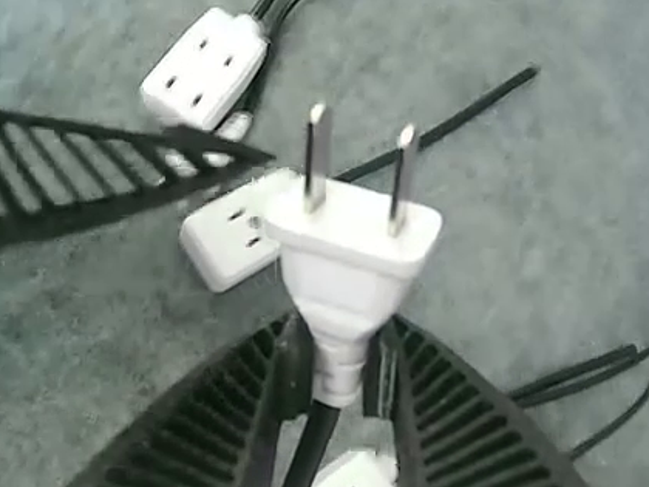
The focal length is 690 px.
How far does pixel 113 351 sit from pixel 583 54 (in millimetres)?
265

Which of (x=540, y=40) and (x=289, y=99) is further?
(x=540, y=40)

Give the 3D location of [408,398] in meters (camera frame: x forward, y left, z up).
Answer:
(0.103, -0.012, -0.023)

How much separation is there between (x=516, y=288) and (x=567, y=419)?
0.201ft

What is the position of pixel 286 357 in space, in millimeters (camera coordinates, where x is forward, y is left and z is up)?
(109, 6, -18)

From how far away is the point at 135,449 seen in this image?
0.089m

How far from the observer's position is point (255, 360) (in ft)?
0.358

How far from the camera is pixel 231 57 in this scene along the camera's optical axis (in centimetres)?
28.1

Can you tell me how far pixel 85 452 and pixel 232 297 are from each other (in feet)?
0.243

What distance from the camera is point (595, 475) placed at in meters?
0.300

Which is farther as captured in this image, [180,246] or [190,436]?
[180,246]

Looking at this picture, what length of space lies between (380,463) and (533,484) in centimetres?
19.7

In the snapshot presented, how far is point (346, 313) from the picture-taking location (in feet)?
0.343

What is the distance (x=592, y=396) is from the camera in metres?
0.307

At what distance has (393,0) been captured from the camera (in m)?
0.330

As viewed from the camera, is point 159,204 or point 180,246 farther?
point 180,246

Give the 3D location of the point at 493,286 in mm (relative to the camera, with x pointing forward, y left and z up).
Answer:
(307, -76, -20)

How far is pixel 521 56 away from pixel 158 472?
30.5 centimetres

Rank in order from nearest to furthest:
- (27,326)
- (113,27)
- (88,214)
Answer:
(88,214) → (27,326) → (113,27)

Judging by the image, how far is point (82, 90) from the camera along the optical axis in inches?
11.32

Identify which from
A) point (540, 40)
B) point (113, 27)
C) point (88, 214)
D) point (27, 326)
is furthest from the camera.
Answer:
point (540, 40)

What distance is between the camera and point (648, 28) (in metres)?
0.365

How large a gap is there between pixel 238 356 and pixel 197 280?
0.577ft
